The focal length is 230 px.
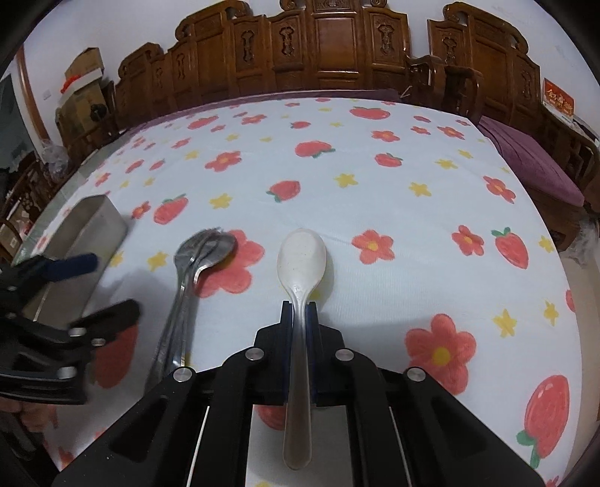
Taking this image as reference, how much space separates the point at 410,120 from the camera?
343 mm

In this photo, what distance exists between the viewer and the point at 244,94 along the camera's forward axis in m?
1.015

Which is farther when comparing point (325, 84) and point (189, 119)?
point (325, 84)

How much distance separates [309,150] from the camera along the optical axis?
285 millimetres

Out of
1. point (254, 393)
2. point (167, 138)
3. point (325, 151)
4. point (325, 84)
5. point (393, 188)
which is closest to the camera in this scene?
point (254, 393)

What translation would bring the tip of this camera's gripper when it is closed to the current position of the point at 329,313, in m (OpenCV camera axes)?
(0.019, 0.004, 0.020)

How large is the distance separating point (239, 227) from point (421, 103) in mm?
703

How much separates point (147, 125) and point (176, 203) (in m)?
1.442

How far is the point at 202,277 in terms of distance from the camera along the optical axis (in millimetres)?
179

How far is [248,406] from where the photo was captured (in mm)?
59

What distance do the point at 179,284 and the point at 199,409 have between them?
12.2 cm

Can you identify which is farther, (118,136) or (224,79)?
(118,136)

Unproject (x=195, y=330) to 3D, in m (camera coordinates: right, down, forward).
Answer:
(-0.076, 0.057, 0.151)

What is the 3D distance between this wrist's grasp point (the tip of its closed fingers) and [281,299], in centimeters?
3.3

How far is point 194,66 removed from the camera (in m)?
0.940

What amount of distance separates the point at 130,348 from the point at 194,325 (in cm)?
6.9

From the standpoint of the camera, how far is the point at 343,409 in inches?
4.32

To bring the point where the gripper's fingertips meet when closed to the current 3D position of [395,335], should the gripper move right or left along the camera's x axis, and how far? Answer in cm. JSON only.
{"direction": "right", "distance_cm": 6.1}

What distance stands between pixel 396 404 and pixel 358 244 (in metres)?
0.133

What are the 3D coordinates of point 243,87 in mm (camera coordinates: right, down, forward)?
(-296, -897, 990)

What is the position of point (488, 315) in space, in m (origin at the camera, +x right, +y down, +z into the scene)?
(0.143, 0.047, 0.126)

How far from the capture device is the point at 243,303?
6.33 inches

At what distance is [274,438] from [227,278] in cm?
12.2

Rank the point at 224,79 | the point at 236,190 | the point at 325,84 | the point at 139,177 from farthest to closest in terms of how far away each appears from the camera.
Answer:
the point at 224,79 → the point at 325,84 → the point at 139,177 → the point at 236,190

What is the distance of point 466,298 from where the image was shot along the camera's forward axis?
0.138m

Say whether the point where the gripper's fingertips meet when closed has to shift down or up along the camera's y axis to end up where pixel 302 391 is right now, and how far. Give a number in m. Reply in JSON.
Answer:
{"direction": "down", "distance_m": 0.023}

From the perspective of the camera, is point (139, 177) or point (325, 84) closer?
point (139, 177)
